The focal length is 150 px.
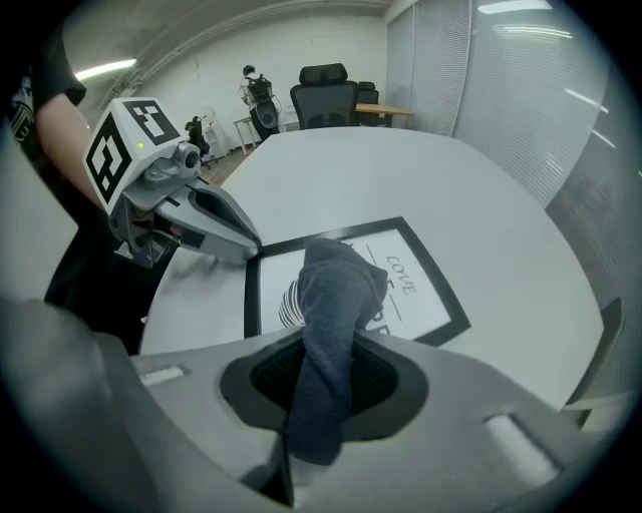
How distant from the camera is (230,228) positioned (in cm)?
13.9

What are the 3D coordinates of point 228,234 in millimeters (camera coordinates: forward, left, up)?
(134, 93, 17)

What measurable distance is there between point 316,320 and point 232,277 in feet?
0.455

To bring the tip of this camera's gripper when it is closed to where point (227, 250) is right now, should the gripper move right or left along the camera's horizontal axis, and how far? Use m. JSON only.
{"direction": "left", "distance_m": 0.092}

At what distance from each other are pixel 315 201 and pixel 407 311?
0.199m

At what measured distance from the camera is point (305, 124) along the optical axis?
39.90 inches

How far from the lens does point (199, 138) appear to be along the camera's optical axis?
6.744 ft

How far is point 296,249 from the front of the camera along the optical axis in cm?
18.1

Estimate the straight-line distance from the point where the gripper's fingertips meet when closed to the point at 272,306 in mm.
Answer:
58

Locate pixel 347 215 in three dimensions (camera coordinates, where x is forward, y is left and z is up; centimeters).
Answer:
(21.2, -3.4, 5.2)

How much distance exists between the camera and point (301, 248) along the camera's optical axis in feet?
0.594

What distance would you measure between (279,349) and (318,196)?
0.753 ft

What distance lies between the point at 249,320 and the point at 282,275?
5.9 centimetres

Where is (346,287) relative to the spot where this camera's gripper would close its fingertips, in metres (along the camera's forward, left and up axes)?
(-0.009, -0.022, 0.030)

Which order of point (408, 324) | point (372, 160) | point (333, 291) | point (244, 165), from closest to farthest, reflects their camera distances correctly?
point (333, 291), point (408, 324), point (372, 160), point (244, 165)

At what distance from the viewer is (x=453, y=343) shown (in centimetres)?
10.2

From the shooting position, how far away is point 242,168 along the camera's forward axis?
0.386m

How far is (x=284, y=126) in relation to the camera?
2.546 m

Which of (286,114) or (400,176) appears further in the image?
(286,114)

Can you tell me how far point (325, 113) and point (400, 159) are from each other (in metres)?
1.070

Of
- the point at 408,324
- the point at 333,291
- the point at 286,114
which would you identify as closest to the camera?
the point at 333,291

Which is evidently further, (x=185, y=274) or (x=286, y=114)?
(x=286, y=114)

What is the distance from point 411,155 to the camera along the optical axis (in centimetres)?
34.3

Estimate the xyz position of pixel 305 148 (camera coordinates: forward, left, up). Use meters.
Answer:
(0.415, 0.056, 0.321)

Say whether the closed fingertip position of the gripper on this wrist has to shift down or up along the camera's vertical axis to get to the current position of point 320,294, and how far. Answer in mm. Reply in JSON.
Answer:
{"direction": "up", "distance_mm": 26}

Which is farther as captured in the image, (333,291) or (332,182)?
(332,182)

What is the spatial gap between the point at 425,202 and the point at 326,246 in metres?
0.209
